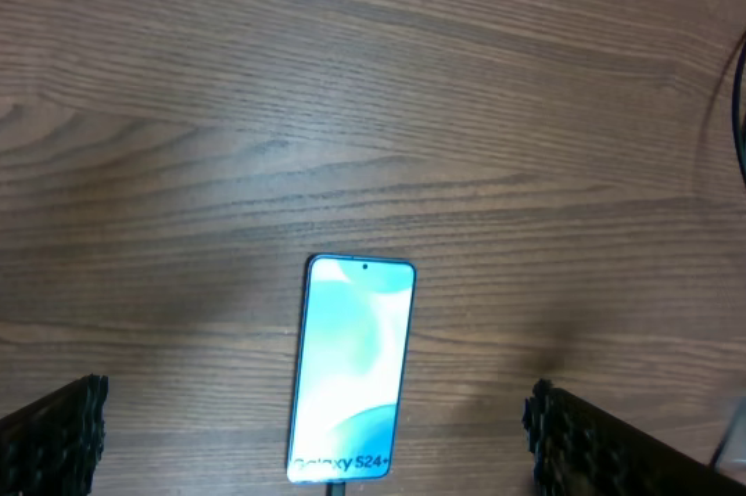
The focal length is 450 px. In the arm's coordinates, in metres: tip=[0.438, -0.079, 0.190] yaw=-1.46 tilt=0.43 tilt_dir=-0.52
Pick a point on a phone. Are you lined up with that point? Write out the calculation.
Phone: at (358, 287)
Going straight down, the gripper lands at: (236, 267)
Offset right in the picture ≈ 0.078 m
Offset up in the picture ≈ -0.014 m
Picture right, in the arm's axes = (cos(yaw), sin(yaw)) = (cos(-1.46), sin(-1.46)) = (0.111, -0.994)
Picture up, in the arm's axes = (-sin(yaw), cos(yaw)) = (0.994, 0.111)
Move = offset right × picture right + offset up × picture up = 0.078 × (0.111, -0.994) + (-0.014) × (0.994, 0.111) = (-0.005, -0.079) m
Target = tip + move = (0.438, -0.079) + (-0.005, -0.079) = (0.433, -0.158) m
Length of the move = √((-0.005)² + (-0.079)²) = 0.079 m
Lined up (within 0.02 m)? 0.079 ≥ 0.02, so no
